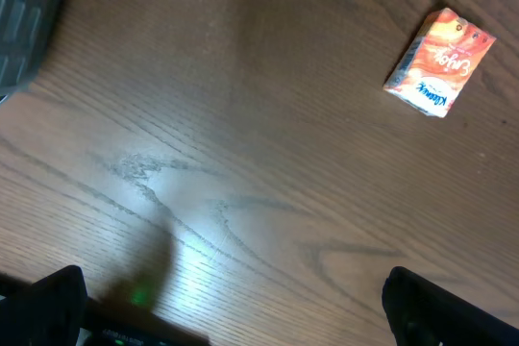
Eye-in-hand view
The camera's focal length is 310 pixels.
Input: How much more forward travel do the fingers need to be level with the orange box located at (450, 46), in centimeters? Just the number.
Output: 20.1
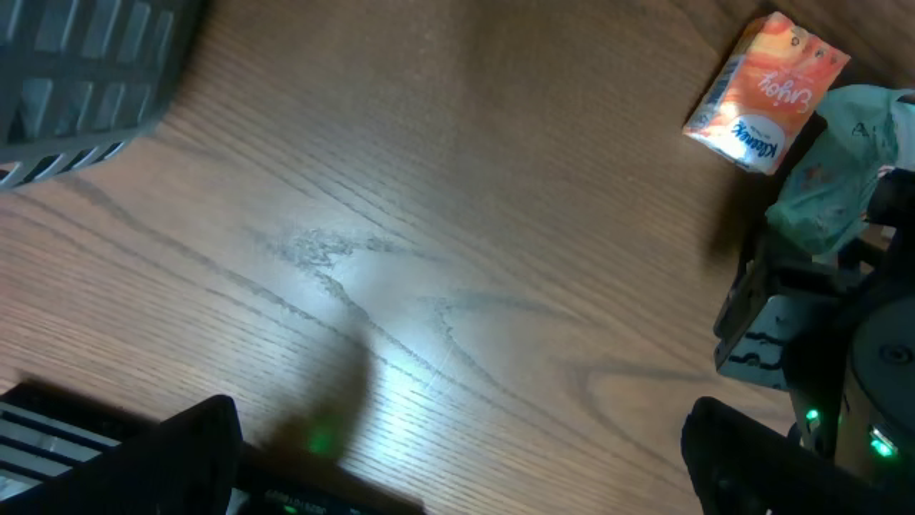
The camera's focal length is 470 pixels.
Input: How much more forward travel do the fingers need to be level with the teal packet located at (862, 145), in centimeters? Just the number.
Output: 19.0
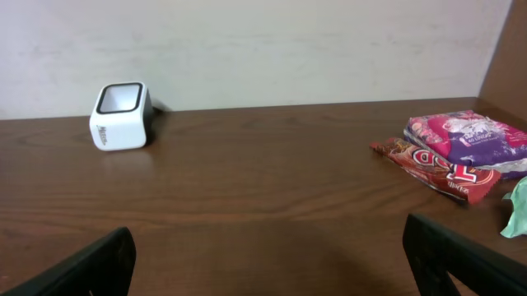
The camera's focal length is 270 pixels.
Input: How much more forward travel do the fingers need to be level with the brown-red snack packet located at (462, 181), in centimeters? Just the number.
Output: 19.7
